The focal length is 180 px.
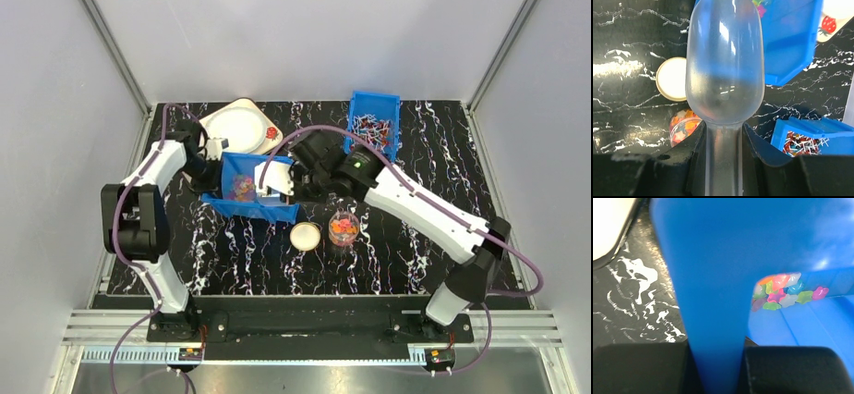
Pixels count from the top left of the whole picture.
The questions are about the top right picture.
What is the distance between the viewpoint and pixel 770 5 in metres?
0.31

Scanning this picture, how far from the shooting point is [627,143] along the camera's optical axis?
353 mm

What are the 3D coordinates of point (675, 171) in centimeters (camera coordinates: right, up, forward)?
(-1.4, -2.1, 5.0)

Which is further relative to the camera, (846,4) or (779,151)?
(846,4)

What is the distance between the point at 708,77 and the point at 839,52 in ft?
1.72

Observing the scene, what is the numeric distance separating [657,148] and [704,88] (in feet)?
1.03

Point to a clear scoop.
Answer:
(724, 66)

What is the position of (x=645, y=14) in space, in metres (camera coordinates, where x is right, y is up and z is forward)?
(-0.134, 0.142, 0.302)

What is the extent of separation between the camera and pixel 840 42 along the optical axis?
485mm

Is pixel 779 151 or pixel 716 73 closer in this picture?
pixel 779 151

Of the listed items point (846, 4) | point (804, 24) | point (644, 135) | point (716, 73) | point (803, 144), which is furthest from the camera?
point (803, 144)

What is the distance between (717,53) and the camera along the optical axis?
0.12 meters

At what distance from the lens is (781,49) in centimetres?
27.4

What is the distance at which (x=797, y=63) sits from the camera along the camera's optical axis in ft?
0.79

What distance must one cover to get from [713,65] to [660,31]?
24.8 centimetres

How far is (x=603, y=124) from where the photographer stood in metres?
0.33

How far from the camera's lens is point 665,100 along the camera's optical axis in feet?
1.17

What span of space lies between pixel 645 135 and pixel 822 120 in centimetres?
49.4
